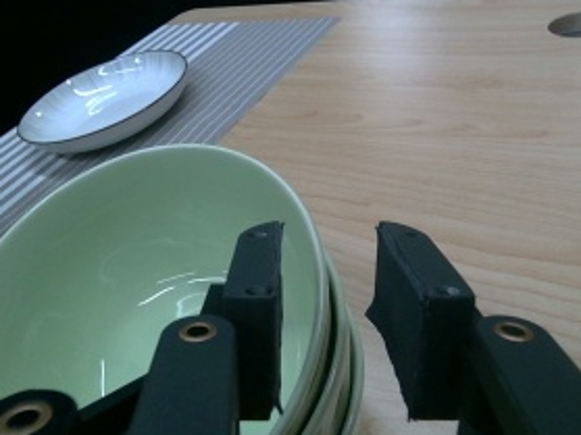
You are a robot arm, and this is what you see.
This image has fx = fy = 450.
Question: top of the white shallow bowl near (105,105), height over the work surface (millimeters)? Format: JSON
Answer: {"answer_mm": 34}

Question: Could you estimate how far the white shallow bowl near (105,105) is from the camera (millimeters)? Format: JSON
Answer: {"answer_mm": 503}

